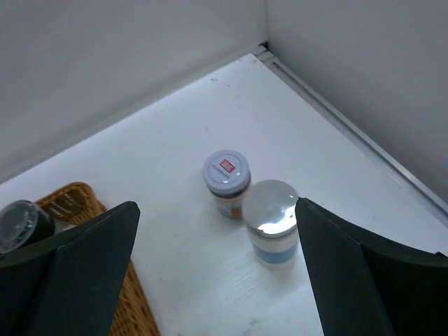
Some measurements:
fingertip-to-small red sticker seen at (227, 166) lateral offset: right 9 mm
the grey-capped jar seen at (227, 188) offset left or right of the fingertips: right 8 mm
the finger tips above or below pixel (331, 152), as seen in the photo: below
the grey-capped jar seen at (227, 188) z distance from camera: 346 mm
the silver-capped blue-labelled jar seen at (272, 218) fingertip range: 121 mm
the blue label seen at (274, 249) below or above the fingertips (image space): below
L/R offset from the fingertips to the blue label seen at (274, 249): right 56 mm
